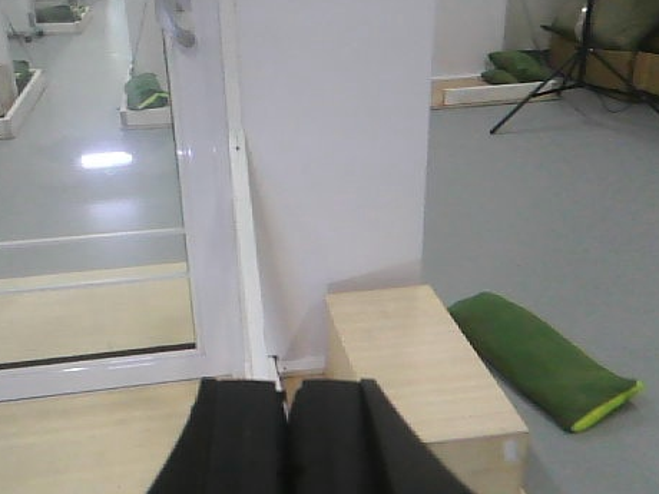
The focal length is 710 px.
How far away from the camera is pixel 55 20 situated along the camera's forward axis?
121.1 centimetres

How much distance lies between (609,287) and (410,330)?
2.945 ft

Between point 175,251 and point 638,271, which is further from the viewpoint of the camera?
point 638,271

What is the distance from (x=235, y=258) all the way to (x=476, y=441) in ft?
1.888

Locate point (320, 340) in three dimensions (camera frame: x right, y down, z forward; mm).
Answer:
(-21, 210, 1608)

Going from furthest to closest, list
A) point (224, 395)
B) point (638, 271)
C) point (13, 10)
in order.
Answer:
point (638, 271) → point (13, 10) → point (224, 395)

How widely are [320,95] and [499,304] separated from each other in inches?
30.33

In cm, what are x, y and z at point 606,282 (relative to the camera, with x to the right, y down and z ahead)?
(78.6, 10.1, 209.5)

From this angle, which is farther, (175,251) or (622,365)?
(622,365)

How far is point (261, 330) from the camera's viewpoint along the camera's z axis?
52.07 inches

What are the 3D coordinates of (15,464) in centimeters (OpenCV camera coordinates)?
(-60.8, 42.2, 135.9)

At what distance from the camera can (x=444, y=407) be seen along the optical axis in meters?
1.223

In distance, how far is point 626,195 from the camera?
2.686 metres

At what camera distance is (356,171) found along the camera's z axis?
58.00 inches

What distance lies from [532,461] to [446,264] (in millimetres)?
841

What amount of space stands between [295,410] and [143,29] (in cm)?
125.5

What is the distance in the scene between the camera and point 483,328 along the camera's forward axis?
1.770 meters

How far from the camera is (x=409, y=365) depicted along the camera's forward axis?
132.7 centimetres

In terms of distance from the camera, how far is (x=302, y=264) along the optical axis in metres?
1.497

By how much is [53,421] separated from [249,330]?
51.0 cm

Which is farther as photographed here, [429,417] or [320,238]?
[320,238]

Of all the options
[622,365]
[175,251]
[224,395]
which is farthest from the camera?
[622,365]

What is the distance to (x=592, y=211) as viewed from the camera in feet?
8.385
